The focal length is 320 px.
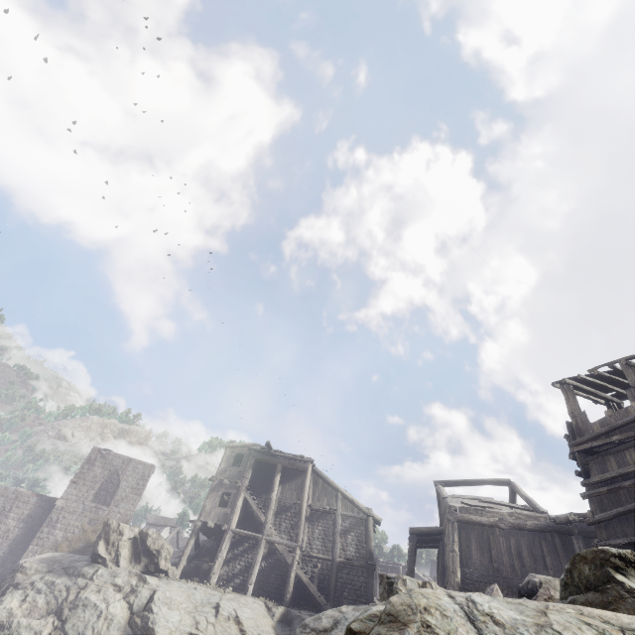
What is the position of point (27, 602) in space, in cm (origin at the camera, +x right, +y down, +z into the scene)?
(-1366, 1343, 1495)

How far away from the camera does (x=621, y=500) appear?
34.2 feet

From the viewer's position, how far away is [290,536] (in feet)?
69.9

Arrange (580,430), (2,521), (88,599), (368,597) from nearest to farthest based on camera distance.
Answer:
(580,430) → (88,599) → (368,597) → (2,521)

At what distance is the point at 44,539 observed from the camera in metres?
25.5

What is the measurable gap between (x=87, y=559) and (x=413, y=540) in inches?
769

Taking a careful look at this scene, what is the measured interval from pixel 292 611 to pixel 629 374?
65.9ft

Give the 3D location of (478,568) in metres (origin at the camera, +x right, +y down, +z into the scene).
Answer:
(8.04, 12.50, 15.84)

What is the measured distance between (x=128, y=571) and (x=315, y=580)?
10641 millimetres

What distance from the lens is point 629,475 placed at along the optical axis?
34.3 ft

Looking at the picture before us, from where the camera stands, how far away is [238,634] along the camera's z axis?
14836 mm

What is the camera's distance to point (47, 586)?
1552 centimetres

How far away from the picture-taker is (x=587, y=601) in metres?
3.08

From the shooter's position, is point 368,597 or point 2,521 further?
point 2,521

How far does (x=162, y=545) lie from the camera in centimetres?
1731

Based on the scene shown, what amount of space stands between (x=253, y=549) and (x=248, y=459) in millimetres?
5809

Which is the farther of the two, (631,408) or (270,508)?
(270,508)

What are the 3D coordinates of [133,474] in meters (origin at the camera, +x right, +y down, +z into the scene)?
(-17.63, 15.06, 30.41)

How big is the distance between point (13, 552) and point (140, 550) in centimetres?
1773

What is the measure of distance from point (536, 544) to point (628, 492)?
8191 millimetres

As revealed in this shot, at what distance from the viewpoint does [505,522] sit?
664 inches

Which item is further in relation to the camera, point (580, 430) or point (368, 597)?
point (368, 597)

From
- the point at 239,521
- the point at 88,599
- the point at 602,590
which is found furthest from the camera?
the point at 239,521
